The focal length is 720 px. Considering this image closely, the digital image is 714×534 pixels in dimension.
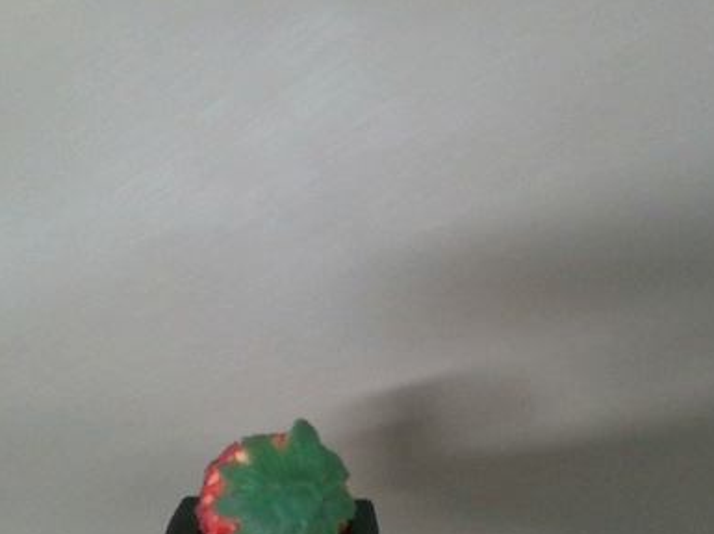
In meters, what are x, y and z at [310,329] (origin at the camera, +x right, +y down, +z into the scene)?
(-0.014, 0.019, 0.219)

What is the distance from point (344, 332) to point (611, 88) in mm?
102

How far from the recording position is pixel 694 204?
7.73 inches

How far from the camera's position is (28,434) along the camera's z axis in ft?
0.789

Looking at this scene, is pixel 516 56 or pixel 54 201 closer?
pixel 516 56

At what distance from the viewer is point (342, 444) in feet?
0.727

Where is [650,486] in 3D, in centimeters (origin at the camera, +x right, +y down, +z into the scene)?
(8.3, 6.3, 20.6)

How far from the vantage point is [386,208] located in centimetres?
21.1

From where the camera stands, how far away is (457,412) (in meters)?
0.213

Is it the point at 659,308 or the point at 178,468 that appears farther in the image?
the point at 178,468

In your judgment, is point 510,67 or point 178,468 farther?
point 178,468

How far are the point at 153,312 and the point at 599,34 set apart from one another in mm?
155

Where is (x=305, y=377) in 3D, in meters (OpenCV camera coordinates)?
(-0.016, 0.034, 0.221)

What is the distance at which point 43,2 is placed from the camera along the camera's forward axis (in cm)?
22.2

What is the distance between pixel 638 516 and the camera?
8.16 inches

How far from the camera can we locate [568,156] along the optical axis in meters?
0.200

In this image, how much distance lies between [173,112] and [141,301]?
0.199 feet

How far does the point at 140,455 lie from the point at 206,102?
117mm

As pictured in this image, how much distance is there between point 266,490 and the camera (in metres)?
0.141

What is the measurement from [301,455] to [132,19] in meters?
0.146

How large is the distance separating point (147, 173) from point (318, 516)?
12.7 centimetres
